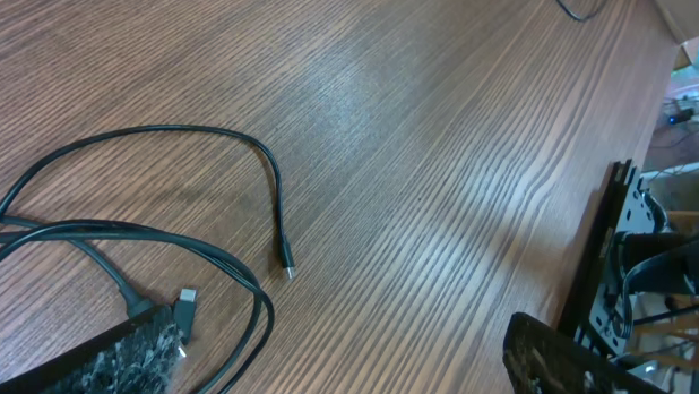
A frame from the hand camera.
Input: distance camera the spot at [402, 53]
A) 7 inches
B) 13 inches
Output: B
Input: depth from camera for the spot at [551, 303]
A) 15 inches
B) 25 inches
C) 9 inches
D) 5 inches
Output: A
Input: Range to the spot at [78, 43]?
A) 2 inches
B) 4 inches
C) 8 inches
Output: C
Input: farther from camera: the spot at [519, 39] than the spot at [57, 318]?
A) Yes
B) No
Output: A
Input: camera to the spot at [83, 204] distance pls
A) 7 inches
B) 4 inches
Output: A
